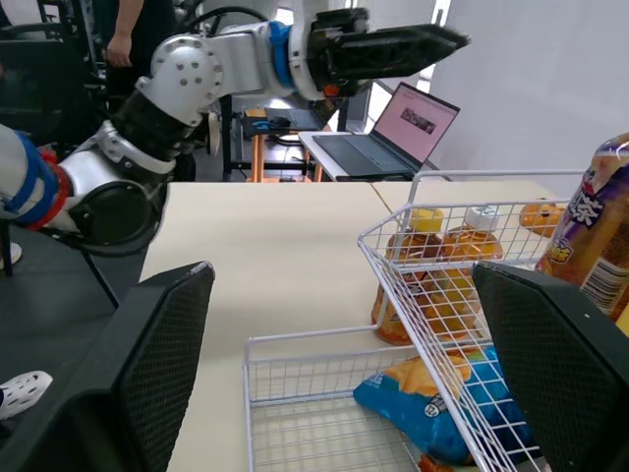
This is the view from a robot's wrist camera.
<question>What is the depth value of the spot at (211, 185)? In centimeters, please.</question>
<answer>The spot at (211, 185) has a depth from the camera of 69.7 cm.</answer>
<question>What is the depth value of the spot at (331, 37)? In centimeters, please.</question>
<answer>The spot at (331, 37) has a depth from the camera of 28.4 cm.</answer>
<question>What is the depth value of the spot at (377, 260)? In centimeters, please.</question>
<answer>The spot at (377, 260) has a depth from the camera of 26.6 cm.</answer>
<question>What is the depth value of the spot at (190, 387)? In centimeters, please.</question>
<answer>The spot at (190, 387) has a depth from the camera of 8.6 cm.</answer>
